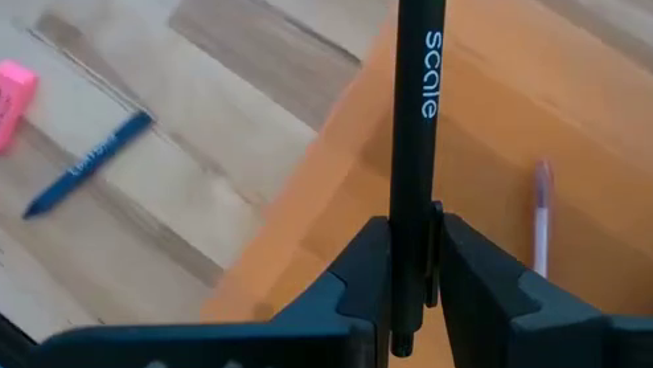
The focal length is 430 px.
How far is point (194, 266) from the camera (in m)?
0.228
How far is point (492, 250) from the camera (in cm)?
8.4
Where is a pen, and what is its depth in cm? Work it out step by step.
Pixel: (79, 172)
Edge pixels: (24, 219), (147, 115)
Size in pixels = sqrt((147 - 24)^2 + (219 - 115)^2) = 161 px
True size: about 9.1 cm
Depth = focal length * true size / size in pixels = 430 * 9.1 / 161 = 24.3 cm
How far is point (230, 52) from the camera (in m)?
0.232
